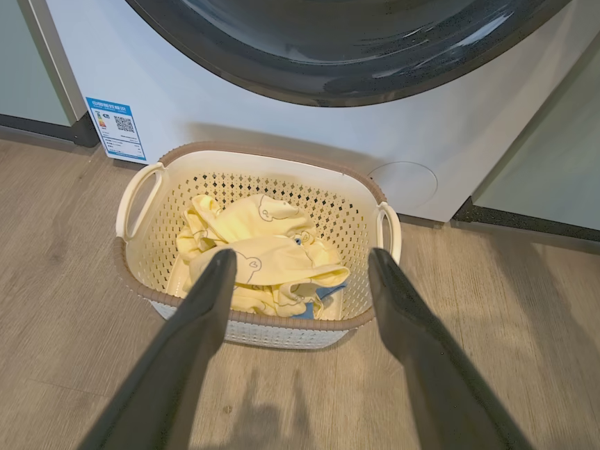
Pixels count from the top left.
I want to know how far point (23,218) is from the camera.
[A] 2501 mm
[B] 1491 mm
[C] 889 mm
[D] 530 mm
D
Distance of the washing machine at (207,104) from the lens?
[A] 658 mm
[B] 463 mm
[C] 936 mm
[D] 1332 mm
B
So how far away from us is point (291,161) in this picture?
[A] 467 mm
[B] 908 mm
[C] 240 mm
A
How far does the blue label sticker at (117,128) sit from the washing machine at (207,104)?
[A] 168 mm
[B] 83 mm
A
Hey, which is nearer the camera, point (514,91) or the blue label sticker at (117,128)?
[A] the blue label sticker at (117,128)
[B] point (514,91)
B
